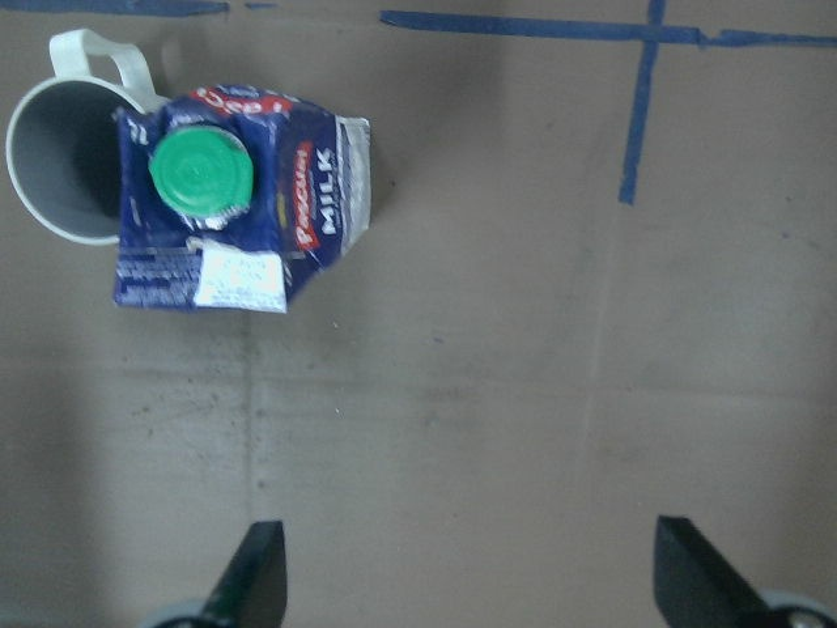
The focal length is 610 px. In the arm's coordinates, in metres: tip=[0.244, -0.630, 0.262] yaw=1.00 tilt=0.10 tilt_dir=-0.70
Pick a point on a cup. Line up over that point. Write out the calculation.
Cup: pixel (62, 144)
Spot straight below the gripper: (445, 319)
Error right in the picture ≈ -0.213 m
Error up in the picture ≈ 0.120 m
Picture right, in the arm's axes = (cos(yaw), sin(yaw)) = (cos(1.00), sin(1.00)) = (0.540, 0.841)
Picture up, in the arm's axes = (-sin(yaw), cos(yaw)) = (-0.841, 0.540)
Move = error right * picture right + error up * picture up = -0.213 * (0.540, 0.841) + 0.120 * (-0.841, 0.540) = (-0.216, -0.114) m
New position = tip + move = (0.244, -0.630) + (-0.216, -0.114) = (0.028, -0.744) m
Length of the move = sqrt((-0.216)^2 + (-0.114)^2) = 0.244 m
Lined up already (within 0.02 m)? 0.244 >= 0.02, so no
